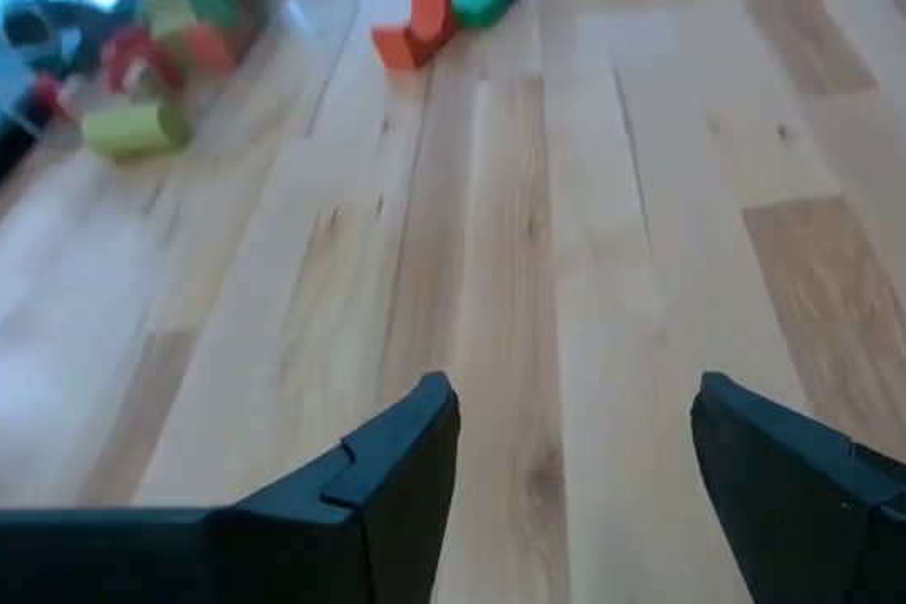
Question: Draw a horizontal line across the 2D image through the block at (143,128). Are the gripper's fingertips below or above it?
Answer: below

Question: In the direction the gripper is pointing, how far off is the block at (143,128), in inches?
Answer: 11.2 inches

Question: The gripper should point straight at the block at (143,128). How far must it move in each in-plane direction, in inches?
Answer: left: 10.5 inches, up: 1.8 inches

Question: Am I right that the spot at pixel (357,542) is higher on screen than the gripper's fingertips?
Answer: no

